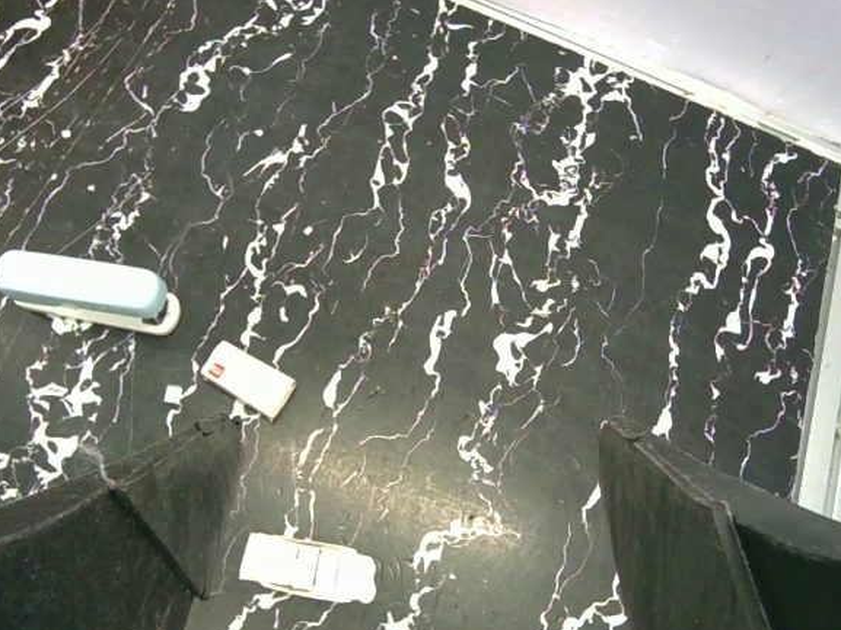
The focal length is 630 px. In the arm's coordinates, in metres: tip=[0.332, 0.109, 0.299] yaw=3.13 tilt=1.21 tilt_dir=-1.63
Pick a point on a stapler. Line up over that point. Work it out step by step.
Stapler: pixel (110, 295)
Spot straight below the gripper: (372, 522)
Gap right in the picture ≈ -0.165 m
Gap up in the picture ≈ 0.128 m
Picture right, in the arm's axes = (cos(yaw), sin(yaw)) = (cos(3.13), sin(3.13)) = (-1.000, 0.012)
Picture up, in the arm's axes = (-sin(yaw), cos(yaw)) = (-0.012, -1.000)
Move = gap right × picture right + gap up × picture up = -0.165 × (-1.000, 0.012) + 0.128 × (-0.012, -1.000) = (0.163, -0.130) m
Target = tip + move = (0.332, 0.109) + (0.163, -0.130) = (0.495, -0.021) m
Distance to move = √(0.163² + (-0.130)²) = 0.208 m
Lined up before moving (within 0.02 m)? 0.208 ≥ 0.02, so no
